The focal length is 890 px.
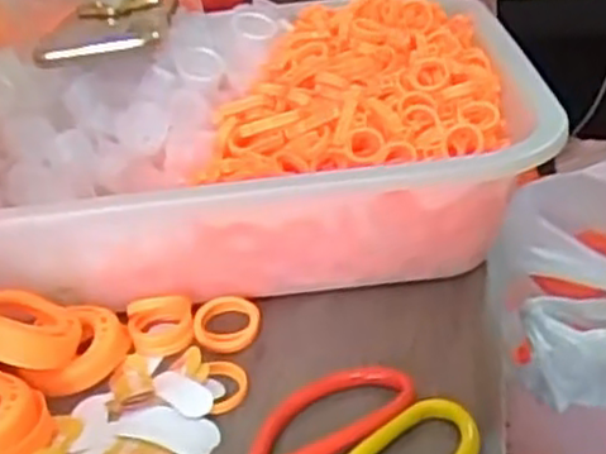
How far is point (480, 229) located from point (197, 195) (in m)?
0.156

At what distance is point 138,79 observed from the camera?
1.781ft

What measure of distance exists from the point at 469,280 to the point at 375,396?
0.343ft

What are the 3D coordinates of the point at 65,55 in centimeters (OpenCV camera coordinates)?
(-14.0, -10.1, 52.6)

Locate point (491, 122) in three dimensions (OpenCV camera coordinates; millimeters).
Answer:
(104, -58, 500)

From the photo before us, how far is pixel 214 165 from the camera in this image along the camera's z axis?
0.513 metres

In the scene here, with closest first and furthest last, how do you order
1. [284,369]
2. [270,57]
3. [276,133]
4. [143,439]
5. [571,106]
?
[143,439]
[284,369]
[276,133]
[270,57]
[571,106]

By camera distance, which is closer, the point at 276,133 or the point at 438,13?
the point at 276,133

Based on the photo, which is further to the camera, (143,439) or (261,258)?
(261,258)

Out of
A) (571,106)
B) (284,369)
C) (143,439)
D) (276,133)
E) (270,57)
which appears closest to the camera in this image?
(143,439)

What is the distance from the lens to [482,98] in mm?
516

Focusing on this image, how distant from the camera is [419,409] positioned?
405mm

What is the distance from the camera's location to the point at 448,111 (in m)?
0.519

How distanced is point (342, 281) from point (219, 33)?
0.638 ft

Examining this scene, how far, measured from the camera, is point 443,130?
511 millimetres

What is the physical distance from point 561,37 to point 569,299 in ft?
1.541

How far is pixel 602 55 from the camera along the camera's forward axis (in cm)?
96.6

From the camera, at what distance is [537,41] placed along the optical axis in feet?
3.176

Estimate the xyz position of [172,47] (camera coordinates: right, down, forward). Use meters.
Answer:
(-0.080, -0.109, 0.548)

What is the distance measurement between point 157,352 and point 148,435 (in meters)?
0.068

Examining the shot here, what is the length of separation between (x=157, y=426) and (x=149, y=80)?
224 mm

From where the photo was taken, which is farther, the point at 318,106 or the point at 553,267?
the point at 553,267

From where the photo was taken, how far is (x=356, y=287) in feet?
1.650
